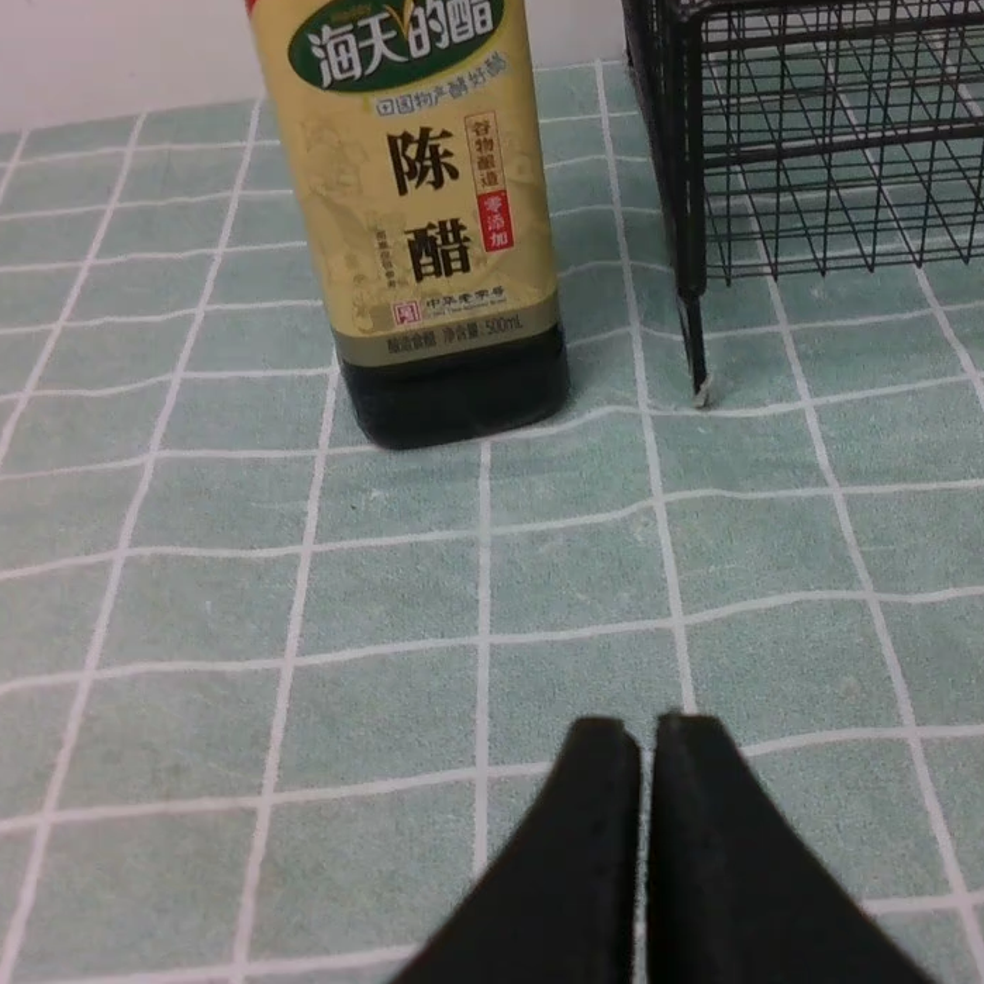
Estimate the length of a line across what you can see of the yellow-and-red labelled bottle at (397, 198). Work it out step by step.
Real size ≈ 6.0 cm
Endpoints: (303, 211), (543, 179)
Size in the image = √((543 − 303)² + (211 − 179)²) = 242 px
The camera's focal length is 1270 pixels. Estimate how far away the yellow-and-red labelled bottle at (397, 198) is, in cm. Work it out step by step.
Distance from the camera = focal length × real size / size in the image = 1270 × 6.0 / 242 = 31.5 cm
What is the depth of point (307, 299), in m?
0.432
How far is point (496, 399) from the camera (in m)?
0.360
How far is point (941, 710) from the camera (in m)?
0.288
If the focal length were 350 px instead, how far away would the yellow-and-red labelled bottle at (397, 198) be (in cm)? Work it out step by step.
Distance from the camera = focal length × real size / size in the image = 350 × 6.0 / 242 = 8.7 cm
